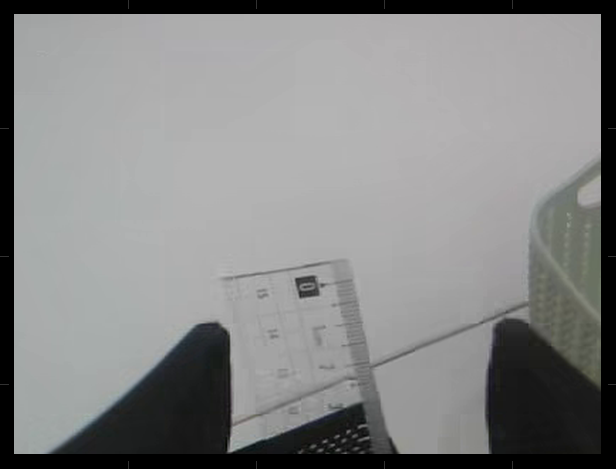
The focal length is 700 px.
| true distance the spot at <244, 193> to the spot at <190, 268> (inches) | 3 |
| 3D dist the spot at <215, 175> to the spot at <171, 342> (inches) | 6 |
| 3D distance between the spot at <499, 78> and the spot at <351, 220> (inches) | 8 |
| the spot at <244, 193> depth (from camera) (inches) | 17 |
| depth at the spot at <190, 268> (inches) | 15 |
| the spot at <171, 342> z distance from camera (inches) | 14 |
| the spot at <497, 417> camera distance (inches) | 4 |
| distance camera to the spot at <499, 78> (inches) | 21 |
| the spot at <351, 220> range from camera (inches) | 16 |
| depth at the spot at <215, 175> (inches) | 18 |
